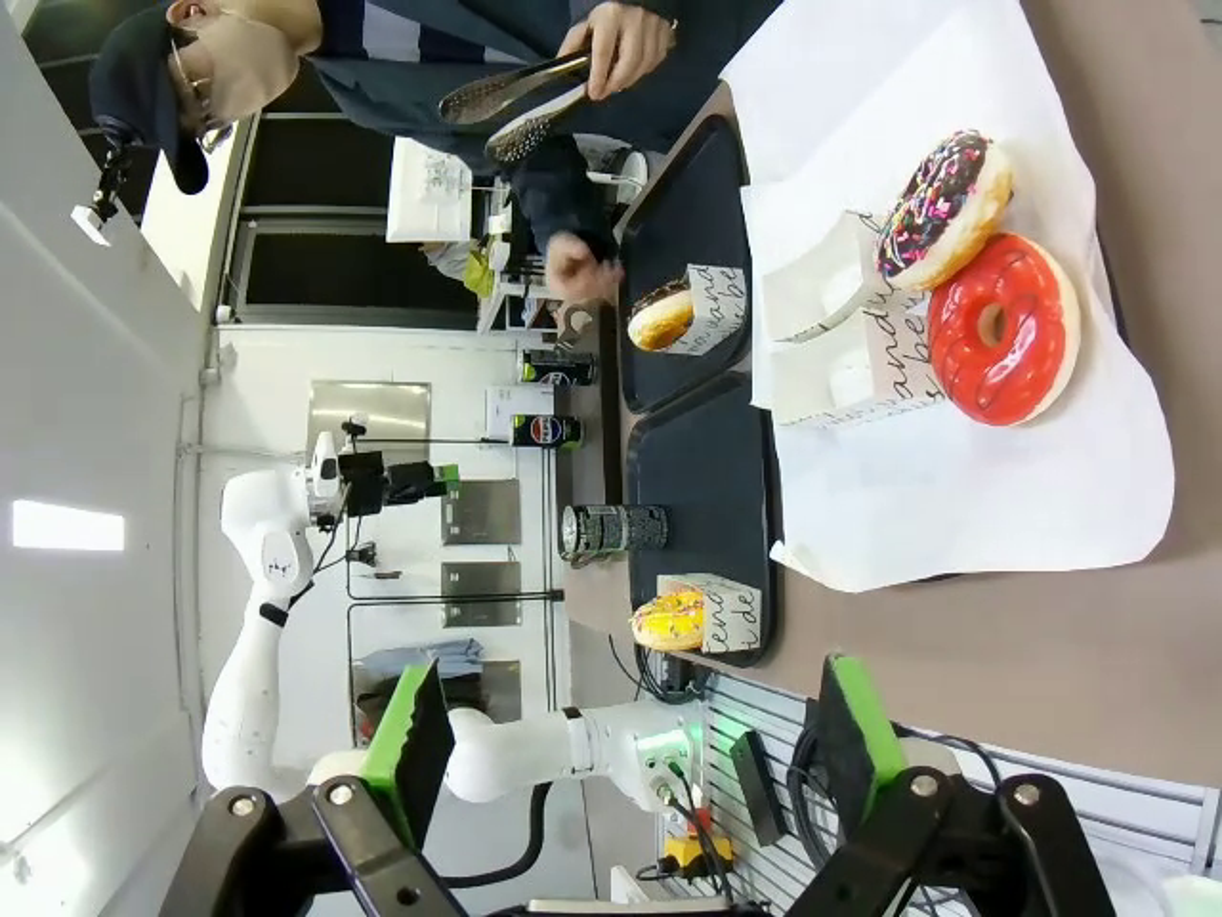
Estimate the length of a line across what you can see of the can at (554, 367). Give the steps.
Actual size ≈ 11.9 cm
Opposite edges: (518, 367), (596, 367)
Apparent size = 596 − 518 = 78 px
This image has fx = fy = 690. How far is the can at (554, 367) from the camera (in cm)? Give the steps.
Distance = focal length × actual size ÷ apparent size = 690 × 11.9 ÷ 78 = 105.3 cm
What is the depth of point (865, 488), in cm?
42.8
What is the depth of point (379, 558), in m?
3.42
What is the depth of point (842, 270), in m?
0.38
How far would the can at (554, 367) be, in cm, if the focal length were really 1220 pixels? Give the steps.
Distance = focal length × actual size ÷ apparent size = 1220 × 11.9 ÷ 78 = 186.1 cm
